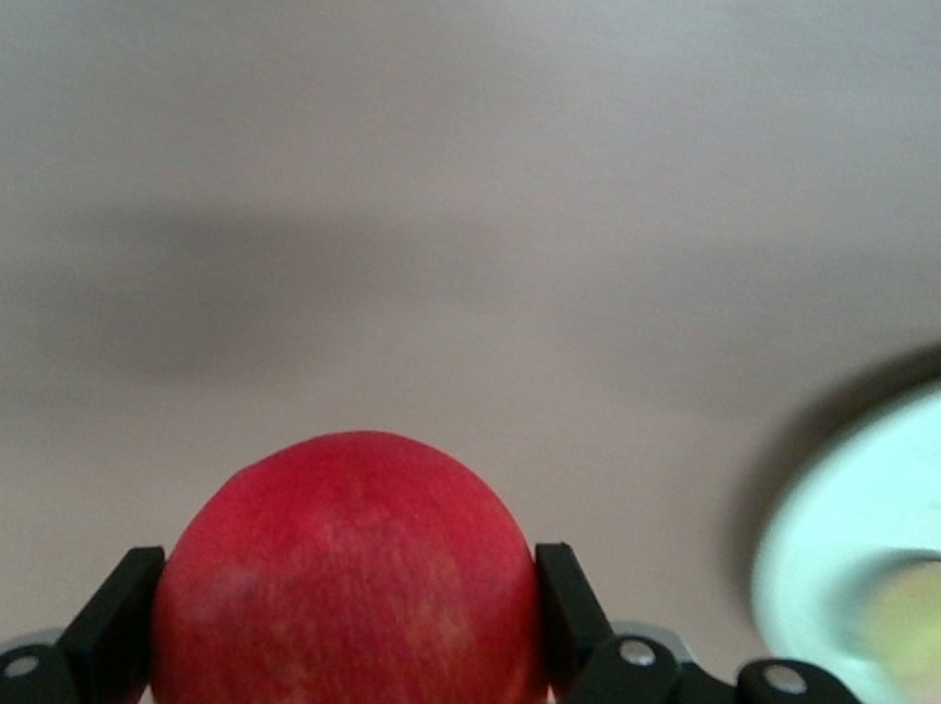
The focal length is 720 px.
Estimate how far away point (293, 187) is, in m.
0.296
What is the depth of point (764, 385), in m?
0.322
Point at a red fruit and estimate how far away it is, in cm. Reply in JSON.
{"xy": [346, 597], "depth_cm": 11.7}
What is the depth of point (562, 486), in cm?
35.3
